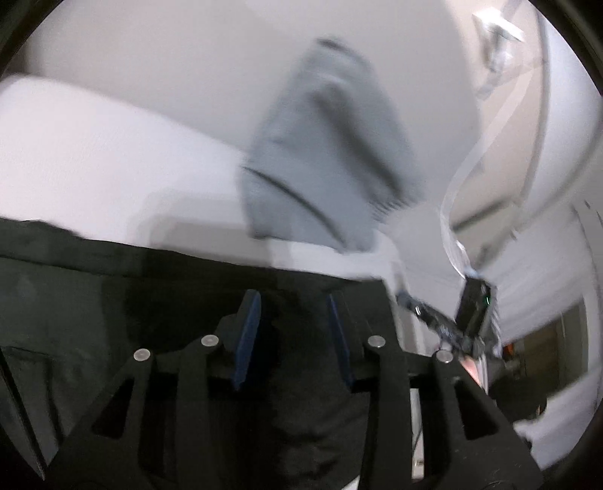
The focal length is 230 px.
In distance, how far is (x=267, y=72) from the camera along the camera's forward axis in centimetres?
21.1

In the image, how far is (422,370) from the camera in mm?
67

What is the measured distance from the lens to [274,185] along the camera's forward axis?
0.853ft

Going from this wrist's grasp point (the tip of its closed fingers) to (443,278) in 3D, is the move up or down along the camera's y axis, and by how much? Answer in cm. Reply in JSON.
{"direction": "down", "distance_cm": 8.1}

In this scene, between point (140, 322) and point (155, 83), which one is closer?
point (140, 322)

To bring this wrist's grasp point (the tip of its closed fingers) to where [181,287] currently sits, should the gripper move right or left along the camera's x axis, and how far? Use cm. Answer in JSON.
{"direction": "left", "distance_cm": 8.6}

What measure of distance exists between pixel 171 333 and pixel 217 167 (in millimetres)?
201

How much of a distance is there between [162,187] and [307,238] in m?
0.188

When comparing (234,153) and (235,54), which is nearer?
(235,54)

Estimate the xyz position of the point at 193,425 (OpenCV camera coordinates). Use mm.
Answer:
(-28, 49, 41)

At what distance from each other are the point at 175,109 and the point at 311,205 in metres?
0.208

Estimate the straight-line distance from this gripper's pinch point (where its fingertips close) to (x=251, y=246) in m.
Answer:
0.135

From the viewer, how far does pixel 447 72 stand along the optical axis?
0.235 meters

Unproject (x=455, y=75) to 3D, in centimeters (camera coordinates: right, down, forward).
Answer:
(25.0, -26.8, 23.9)

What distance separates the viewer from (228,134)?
0.833 feet

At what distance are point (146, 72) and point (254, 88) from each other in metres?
0.134

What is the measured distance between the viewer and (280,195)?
0.877ft

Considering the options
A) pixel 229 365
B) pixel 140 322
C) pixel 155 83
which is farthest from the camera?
pixel 155 83

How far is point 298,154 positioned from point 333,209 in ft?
0.292

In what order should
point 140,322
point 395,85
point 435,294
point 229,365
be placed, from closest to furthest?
point 229,365, point 140,322, point 395,85, point 435,294

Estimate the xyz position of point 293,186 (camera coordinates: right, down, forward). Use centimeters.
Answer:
(-0.8, -6.4, 26.3)

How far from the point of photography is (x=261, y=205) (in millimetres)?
264

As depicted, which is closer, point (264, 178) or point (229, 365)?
point (229, 365)

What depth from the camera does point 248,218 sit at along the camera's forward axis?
26.5 cm

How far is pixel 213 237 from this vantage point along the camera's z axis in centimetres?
21.7

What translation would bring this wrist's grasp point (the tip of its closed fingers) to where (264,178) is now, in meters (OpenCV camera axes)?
(-0.041, -0.105, 0.121)

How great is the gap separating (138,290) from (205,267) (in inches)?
2.44
